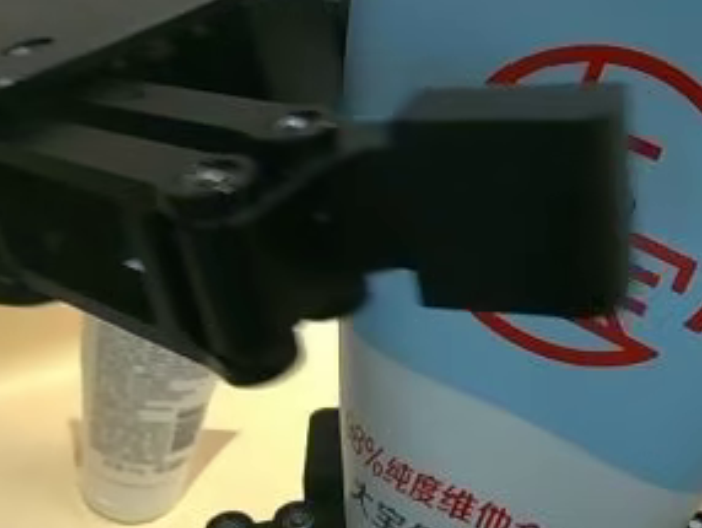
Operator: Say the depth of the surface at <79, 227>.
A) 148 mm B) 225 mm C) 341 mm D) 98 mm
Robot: D
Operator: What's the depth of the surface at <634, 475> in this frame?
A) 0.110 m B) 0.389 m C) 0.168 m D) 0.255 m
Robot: A
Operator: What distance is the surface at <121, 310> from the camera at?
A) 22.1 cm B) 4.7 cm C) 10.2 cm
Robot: C
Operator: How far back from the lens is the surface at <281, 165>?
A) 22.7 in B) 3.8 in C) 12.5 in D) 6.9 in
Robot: B
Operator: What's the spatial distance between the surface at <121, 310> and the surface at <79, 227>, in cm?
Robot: 1.0 cm
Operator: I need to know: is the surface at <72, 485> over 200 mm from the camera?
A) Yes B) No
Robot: A
